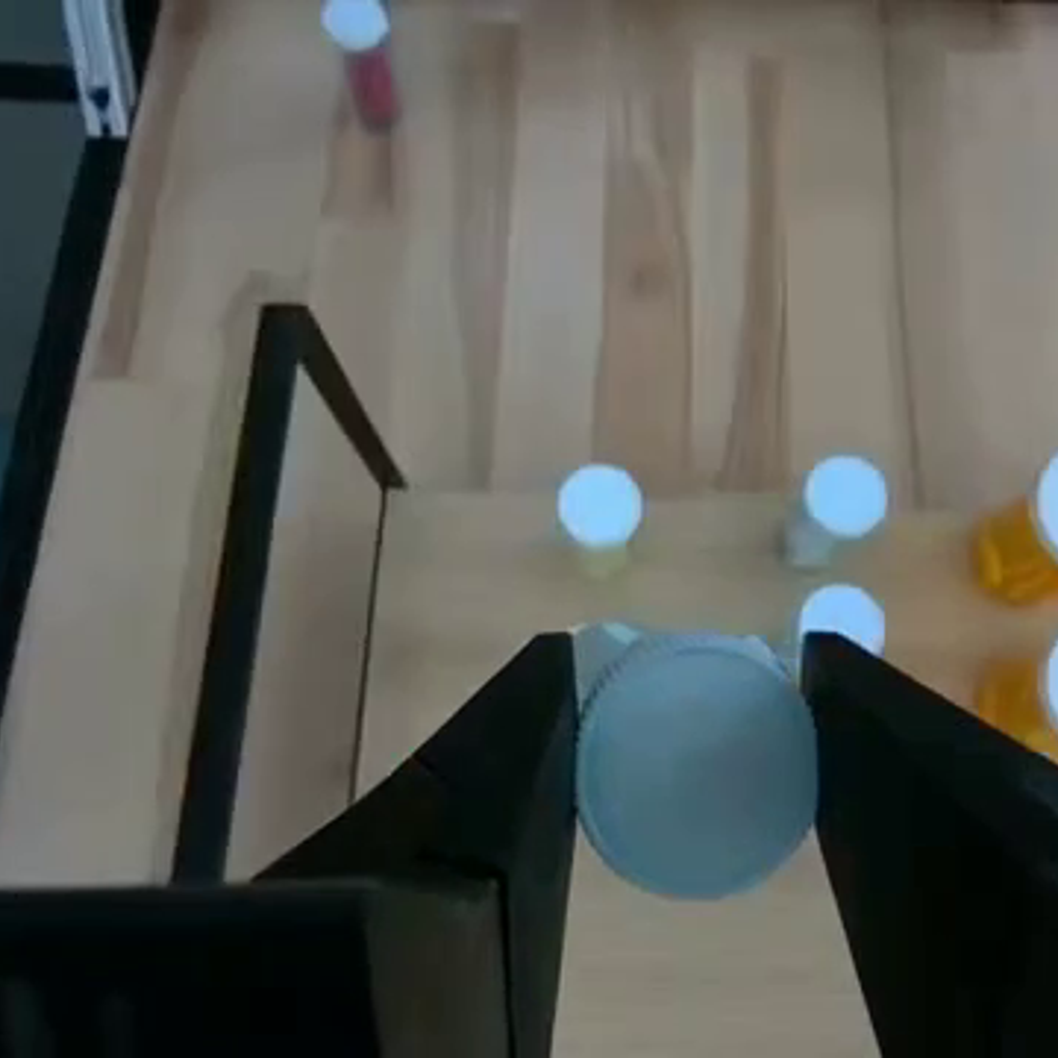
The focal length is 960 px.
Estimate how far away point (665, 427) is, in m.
0.423
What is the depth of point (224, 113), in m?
0.465
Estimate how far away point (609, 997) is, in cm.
31.4
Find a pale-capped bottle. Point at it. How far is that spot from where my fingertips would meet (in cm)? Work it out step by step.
Where the fingertips would meet: at (709, 684), depth ≈ 10.9 cm
Pale-capped bottle: at (692, 771), depth ≈ 9.4 cm
Forward = object depth − fingertip depth = 9.4 − 10.9 = -1.5 cm
Right of the fingertips ≈ -0.3 cm
Down from the fingertips ≈ 0.6 cm
Total distance = √(forward² + right² + down²) = √((-1.5)² + (-0.3)² + 0.6²) = 1.6 cm
